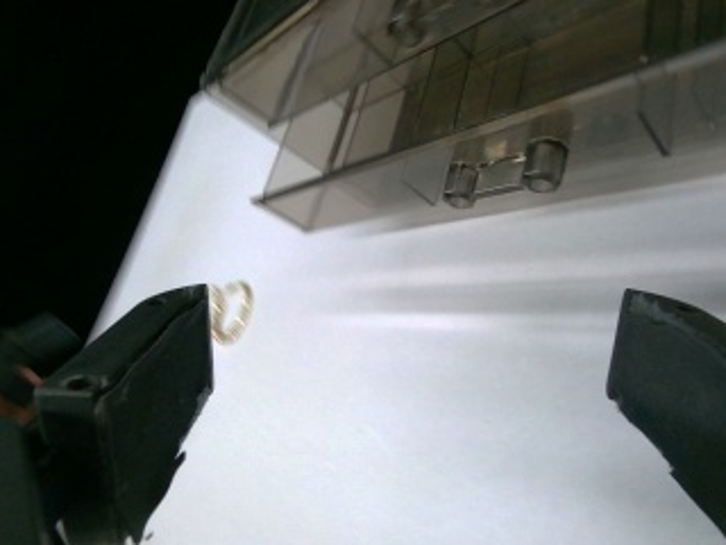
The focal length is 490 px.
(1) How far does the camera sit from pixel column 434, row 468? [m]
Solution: 0.174 m
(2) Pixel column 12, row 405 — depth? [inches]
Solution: 14.3 in
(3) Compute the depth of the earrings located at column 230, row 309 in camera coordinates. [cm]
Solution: 34.5 cm
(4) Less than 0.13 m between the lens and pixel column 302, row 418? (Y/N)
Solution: N
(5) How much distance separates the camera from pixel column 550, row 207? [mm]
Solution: 179 mm
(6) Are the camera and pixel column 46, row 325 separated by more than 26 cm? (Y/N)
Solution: Y
